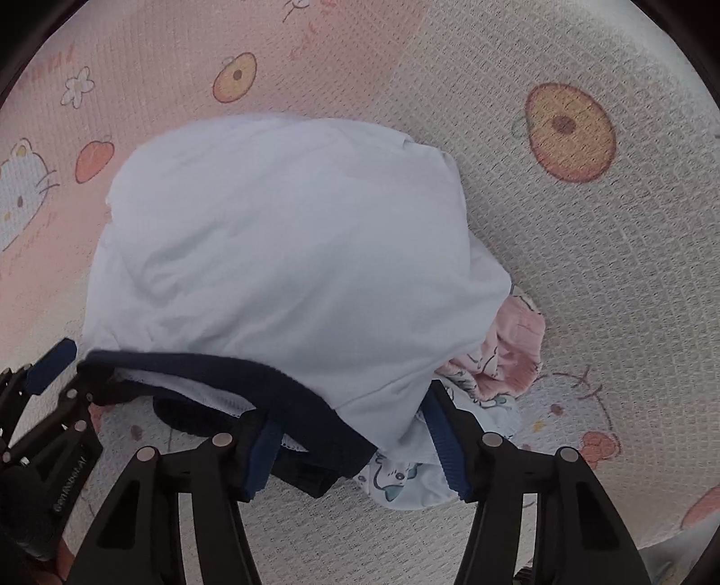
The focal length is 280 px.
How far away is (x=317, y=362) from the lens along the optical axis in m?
0.105

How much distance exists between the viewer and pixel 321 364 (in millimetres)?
105

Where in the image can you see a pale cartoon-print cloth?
[405, 486]

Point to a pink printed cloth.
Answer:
(509, 351)

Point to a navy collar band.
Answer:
[216,365]

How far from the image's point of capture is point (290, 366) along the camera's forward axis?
10.6 cm

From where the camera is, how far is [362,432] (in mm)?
100

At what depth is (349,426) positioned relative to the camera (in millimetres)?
100
